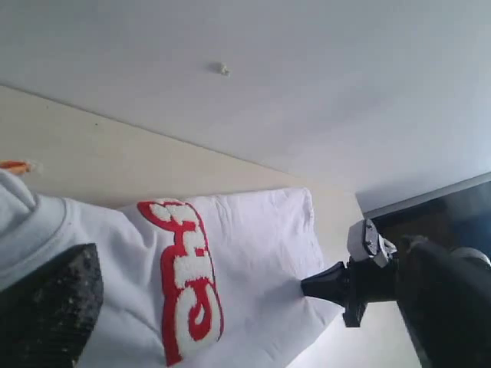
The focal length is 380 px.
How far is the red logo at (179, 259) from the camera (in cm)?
38.0
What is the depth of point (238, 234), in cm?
50.7
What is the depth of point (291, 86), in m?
0.416
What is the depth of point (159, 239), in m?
0.379
